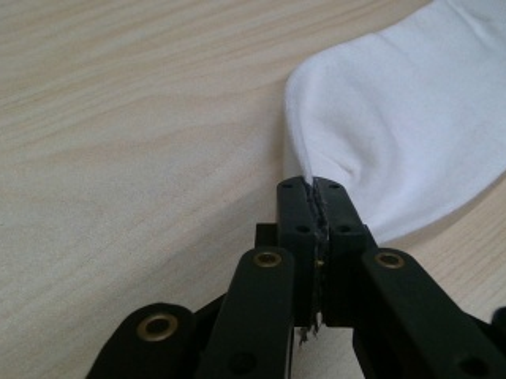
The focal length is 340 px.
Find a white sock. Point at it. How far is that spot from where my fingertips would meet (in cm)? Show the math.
Where the fingertips would meet: at (307, 212), depth ≈ 11.4 cm
White sock: at (421, 105), depth ≈ 14.0 cm
Ahead = object depth − fingertip depth = 14.0 − 11.4 = 2.6 cm
Right of the fingertips ≈ 4.9 cm
Down from the fingertips ≈ -4.2 cm
Total distance = √(ahead² + right² + down²) = √(2.6² + 4.9² + (-4.2)²) = 7.0 cm
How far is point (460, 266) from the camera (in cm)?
12.3
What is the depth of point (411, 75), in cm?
14.7
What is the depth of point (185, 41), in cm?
13.9
